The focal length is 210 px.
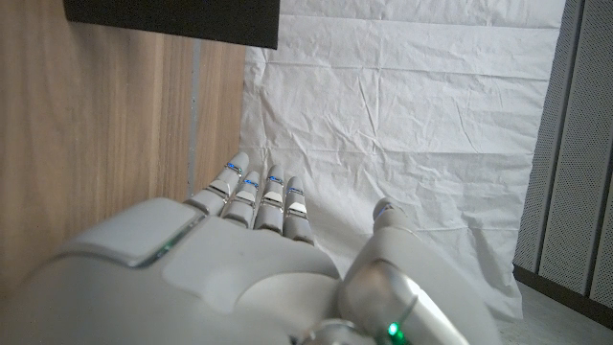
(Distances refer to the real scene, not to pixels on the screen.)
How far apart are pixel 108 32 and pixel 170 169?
13.1cm

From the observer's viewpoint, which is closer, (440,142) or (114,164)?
(114,164)

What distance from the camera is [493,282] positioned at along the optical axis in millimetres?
640

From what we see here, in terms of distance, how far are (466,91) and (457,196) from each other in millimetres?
269

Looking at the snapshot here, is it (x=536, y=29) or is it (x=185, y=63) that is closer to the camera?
(x=185, y=63)

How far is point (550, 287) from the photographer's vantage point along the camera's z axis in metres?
1.114

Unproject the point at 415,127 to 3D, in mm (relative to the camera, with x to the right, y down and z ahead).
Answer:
(304, -124, 573)

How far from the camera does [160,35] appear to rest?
21.0 centimetres

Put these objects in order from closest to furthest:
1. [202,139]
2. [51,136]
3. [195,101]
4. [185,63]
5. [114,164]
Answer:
[51,136] < [114,164] < [185,63] < [195,101] < [202,139]

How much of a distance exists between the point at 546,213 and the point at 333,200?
1.395 meters

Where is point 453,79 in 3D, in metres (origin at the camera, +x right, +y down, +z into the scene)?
(0.405, -0.244, 0.570)

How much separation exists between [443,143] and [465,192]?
0.505 ft

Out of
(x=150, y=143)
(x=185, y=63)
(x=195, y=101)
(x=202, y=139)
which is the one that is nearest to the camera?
(x=150, y=143)

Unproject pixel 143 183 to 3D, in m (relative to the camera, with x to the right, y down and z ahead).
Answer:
(-0.154, 0.005, 0.206)

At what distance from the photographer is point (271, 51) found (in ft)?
1.784

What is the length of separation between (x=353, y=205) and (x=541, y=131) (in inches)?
56.12

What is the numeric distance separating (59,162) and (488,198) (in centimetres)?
84.9

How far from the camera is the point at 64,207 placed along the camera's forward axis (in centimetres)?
13.5

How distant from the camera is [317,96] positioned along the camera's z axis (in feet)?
1.818

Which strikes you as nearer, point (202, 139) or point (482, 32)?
point (202, 139)

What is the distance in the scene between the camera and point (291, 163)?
0.549 meters

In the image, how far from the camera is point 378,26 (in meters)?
0.551

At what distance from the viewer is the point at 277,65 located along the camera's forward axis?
21.51 inches
